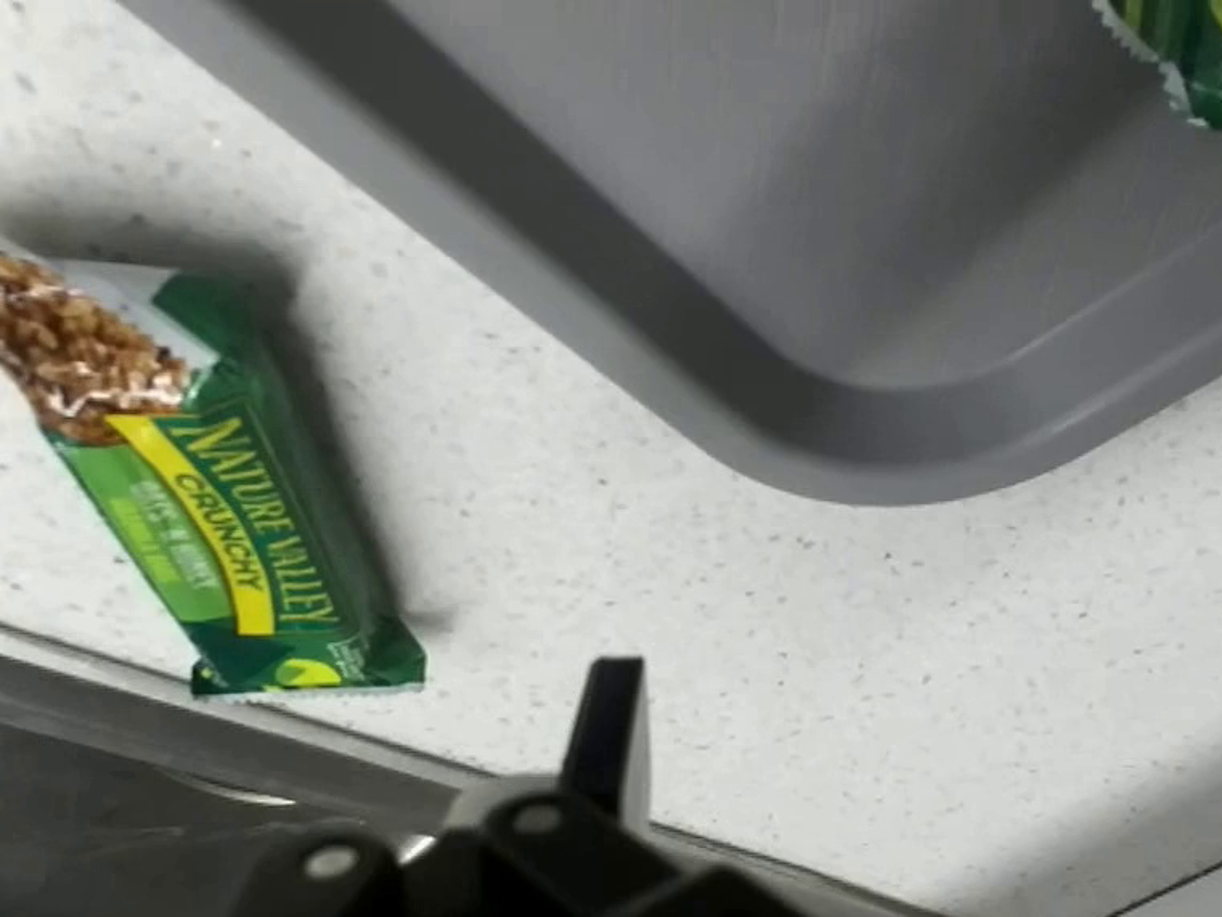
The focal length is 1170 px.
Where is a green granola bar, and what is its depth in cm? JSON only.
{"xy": [241, 508], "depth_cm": 22.8}
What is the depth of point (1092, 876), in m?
0.436
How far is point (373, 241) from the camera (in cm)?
21.2
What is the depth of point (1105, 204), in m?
0.215
